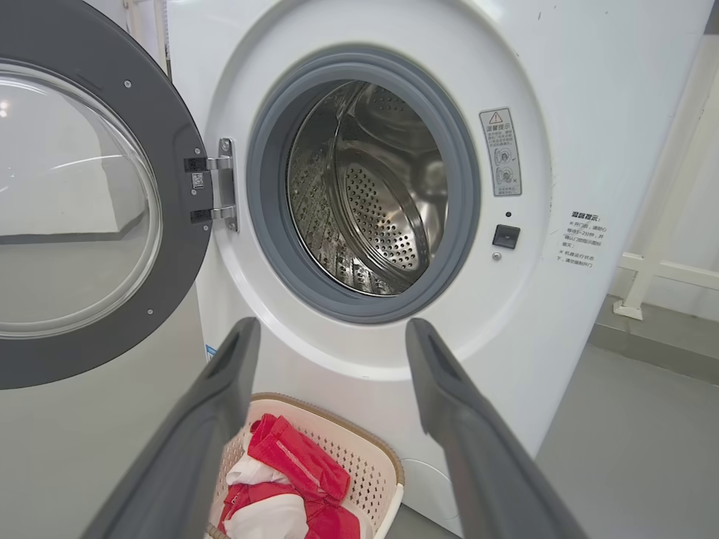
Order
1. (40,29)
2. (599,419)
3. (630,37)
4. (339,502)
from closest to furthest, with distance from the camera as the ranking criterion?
(630,37)
(40,29)
(339,502)
(599,419)

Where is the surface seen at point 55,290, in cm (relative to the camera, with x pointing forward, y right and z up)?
(41.6, -37.9, -2.5)

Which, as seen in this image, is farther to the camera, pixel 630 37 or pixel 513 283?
pixel 513 283

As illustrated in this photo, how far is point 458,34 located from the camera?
36.5 centimetres

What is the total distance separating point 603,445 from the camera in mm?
766

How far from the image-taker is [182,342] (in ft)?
3.178

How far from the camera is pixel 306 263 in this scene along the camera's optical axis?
61.7 centimetres

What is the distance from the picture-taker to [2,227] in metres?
0.359

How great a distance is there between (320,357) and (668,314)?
1176 mm

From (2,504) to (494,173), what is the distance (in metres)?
0.868

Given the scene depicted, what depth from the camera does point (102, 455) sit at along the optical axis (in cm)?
61.1

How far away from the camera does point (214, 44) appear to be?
1.609 feet

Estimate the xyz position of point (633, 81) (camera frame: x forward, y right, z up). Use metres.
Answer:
(0.304, 0.206, 0.142)

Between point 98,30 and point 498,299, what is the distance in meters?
0.529

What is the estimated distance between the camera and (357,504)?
56.7 centimetres

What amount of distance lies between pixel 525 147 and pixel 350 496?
21.78 inches

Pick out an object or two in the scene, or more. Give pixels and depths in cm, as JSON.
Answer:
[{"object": "white railing", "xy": [666, 269], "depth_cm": 111.4}]

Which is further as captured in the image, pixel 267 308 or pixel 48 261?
pixel 267 308
